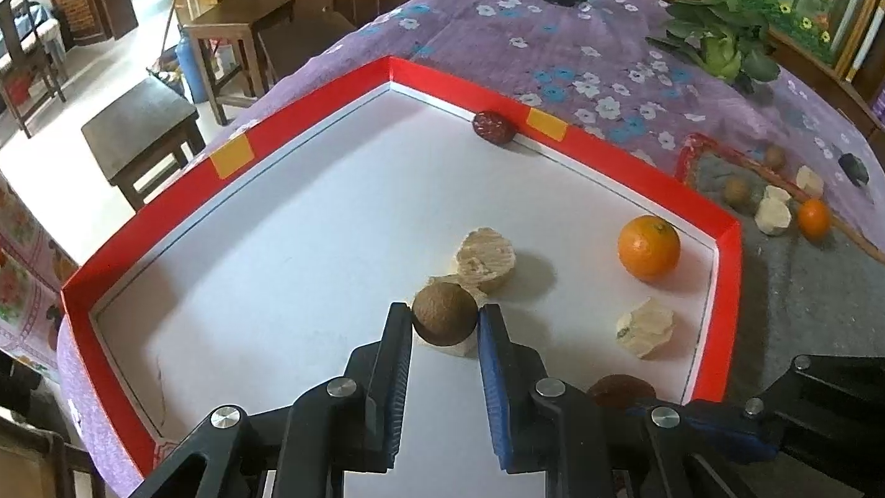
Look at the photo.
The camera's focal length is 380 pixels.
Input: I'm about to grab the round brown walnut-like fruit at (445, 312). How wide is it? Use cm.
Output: 2.1
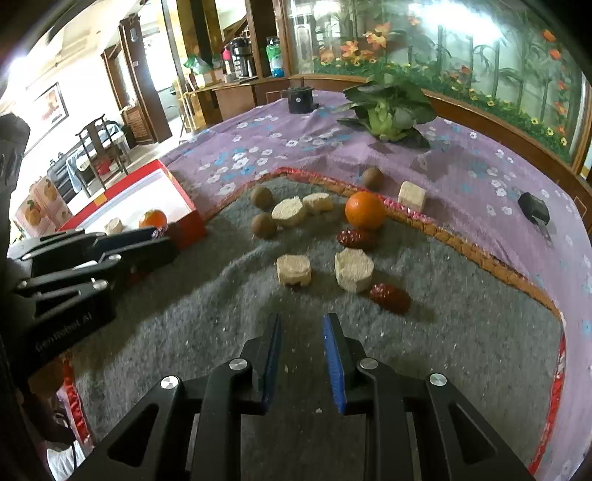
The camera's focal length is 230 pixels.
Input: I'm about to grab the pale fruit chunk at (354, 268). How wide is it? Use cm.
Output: 2.7
